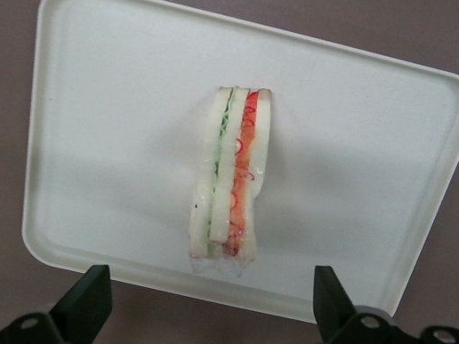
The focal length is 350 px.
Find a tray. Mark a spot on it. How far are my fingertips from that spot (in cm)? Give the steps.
Where the fingertips would meet: at (215, 270), depth: about 16.3 cm
Tray: at (79, 76), depth: about 30.3 cm
Forward = object depth - fingertip depth = 30.3 - 16.3 = 14.0 cm
Right of the fingertips: about -13.0 cm
Down from the fingertips: about -12.7 cm
Total distance = sqrt(forward^2 + right^2 + down^2) = sqrt(14.0^2 + (-13.0)^2 + (-12.7)^2) = 22.9 cm
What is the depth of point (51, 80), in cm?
30.4
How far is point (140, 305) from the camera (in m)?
0.363
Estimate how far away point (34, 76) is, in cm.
29.8
